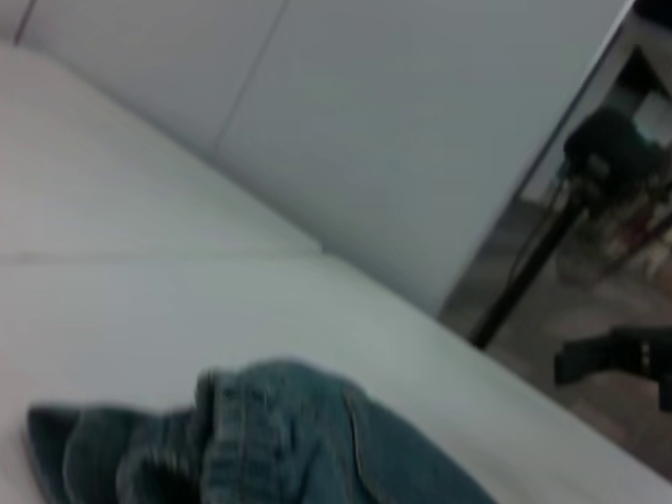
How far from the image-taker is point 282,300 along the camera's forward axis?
0.770m

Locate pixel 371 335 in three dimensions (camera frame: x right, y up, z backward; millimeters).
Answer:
(35, -81, -801)

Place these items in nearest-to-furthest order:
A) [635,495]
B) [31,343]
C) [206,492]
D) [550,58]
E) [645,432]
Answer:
[206,492]
[31,343]
[635,495]
[550,58]
[645,432]

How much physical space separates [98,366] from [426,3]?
0.674 metres

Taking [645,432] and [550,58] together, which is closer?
[550,58]

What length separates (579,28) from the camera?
930 millimetres

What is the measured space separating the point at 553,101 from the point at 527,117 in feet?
0.105

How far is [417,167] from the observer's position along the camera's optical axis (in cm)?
100.8

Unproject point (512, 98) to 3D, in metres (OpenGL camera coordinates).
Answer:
(0.203, 0.177, -0.960)

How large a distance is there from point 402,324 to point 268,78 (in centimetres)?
41.5

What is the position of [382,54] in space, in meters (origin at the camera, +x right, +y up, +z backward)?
(0.058, 0.247, -1.026)

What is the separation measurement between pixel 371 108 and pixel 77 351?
2.025 ft

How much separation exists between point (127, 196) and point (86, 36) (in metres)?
0.510

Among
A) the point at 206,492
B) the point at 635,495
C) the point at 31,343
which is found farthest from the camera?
the point at 635,495

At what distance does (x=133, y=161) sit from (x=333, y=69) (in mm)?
290

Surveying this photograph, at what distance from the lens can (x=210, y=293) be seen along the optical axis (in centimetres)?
69.6

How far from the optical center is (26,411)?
0.421 m

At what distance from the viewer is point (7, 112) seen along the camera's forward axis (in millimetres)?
878

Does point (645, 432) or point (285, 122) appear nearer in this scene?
point (285, 122)

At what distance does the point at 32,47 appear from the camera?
1.241 meters

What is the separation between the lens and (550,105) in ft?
3.098

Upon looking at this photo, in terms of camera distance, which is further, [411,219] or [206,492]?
[411,219]

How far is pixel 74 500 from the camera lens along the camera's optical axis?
14.31 inches
